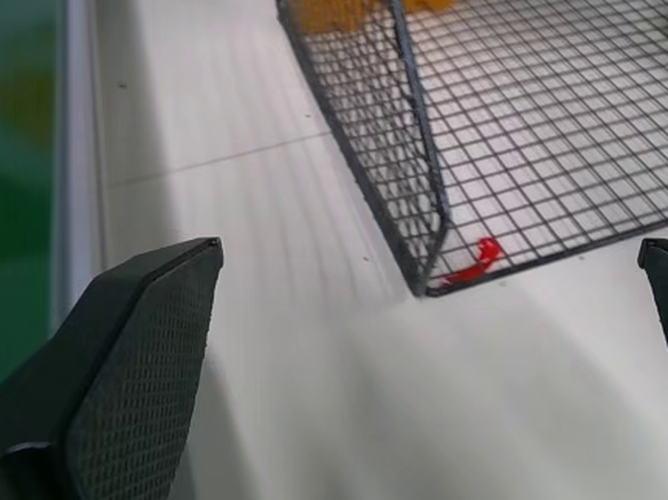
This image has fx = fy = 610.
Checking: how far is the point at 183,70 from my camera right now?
The depth is 14.9 inches.
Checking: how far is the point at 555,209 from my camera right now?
The depth is 10.6 inches.
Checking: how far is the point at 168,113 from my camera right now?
The depth is 13.8 inches.
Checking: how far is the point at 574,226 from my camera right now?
The depth is 10.3 inches.
